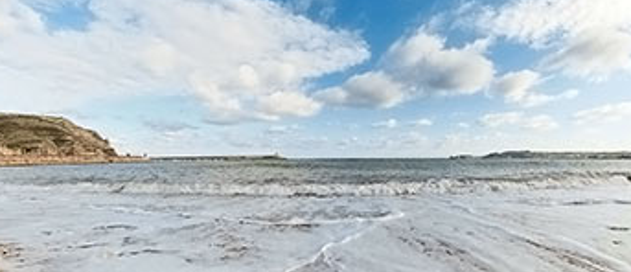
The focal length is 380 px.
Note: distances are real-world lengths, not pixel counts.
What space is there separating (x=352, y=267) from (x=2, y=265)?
523 centimetres

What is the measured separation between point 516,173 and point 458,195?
50.3 feet

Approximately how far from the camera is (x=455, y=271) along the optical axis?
5.08 meters

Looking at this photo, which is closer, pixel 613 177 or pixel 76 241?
pixel 76 241

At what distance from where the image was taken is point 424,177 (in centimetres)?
2654

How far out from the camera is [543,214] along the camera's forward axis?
30.8 ft

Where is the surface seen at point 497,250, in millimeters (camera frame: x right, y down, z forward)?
(3200, 2002, 5950)

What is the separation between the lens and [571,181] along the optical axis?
19.1 meters

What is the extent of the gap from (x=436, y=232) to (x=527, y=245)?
2.03m

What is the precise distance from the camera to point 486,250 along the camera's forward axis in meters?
6.01

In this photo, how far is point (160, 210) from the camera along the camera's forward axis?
13.4 m

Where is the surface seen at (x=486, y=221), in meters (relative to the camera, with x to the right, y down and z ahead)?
(4.40, 2.18, 8.78)

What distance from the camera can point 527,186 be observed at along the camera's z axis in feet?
59.6

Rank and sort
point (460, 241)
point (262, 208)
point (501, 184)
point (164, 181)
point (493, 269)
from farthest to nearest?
point (164, 181) → point (501, 184) → point (262, 208) → point (460, 241) → point (493, 269)

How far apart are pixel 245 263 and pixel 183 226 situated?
165 inches

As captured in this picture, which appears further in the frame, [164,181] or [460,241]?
[164,181]

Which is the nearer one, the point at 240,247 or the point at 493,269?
the point at 493,269

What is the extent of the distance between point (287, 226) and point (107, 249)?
3.56m

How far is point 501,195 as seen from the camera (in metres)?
14.6

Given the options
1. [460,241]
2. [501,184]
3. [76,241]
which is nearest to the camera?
[460,241]

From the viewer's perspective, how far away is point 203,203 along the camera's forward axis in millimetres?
15244

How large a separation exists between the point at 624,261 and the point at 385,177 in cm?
2363

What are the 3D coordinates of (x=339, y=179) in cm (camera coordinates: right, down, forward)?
(223, 328, 2762)
